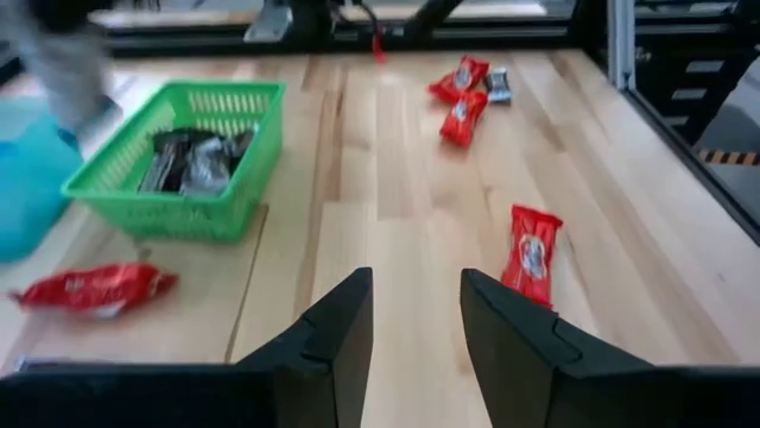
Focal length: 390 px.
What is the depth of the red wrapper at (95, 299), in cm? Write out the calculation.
True size ≈ 3.0 cm
Endpoints: (91, 270), (98, 317)
Size in pixels = sqrt((98 - 91)^2 + (317 - 270)^2) = 48 px
Distance = focal length * true size / size in pixels = 390 * 3.0 / 48 = 24.4 cm
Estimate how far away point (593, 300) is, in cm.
24.6
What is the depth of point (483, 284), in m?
0.093
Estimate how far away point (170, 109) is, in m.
0.340
